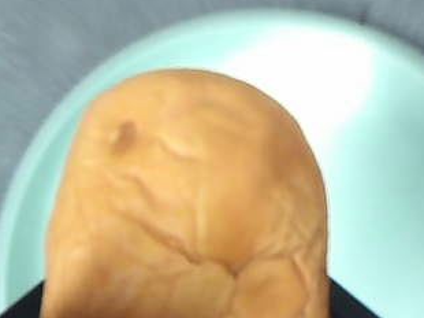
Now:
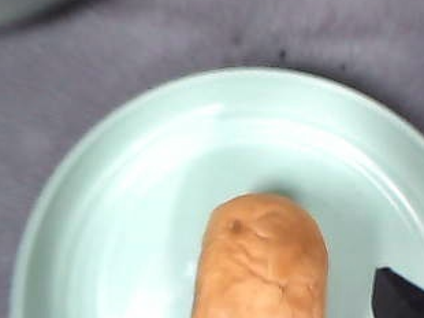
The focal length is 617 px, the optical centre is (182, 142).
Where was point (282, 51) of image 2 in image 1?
[366, 6]
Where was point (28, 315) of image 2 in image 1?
[17, 227]
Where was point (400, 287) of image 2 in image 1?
on the gripper
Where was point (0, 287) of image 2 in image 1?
out of view
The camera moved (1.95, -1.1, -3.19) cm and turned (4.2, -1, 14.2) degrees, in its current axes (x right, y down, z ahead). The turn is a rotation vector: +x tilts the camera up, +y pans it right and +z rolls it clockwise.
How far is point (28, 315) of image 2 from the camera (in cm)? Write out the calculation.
Same point in image 1: (17, 227)
Lens distortion: small
With the camera's turn undone = (17, 227) rotated by (-4.2, 1, -14.2) degrees = (58, 310)
Shift in x = 58 − 28 = 30 px
Pixels from centre = 58 − 182 = -124 px
Depth = (focal length × move right − pixels from centre × move ahead) / shift = (617 × 1.95 − (-124) × (-3.19)) / 30 = (1203.15 − 395.56) / 30 = 807.59 / 30 = 26.9 cm
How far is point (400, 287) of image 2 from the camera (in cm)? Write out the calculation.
Same point in image 1: it moves with the camera, so can't triangulate
Estimated depth ≈ 11.6 cm
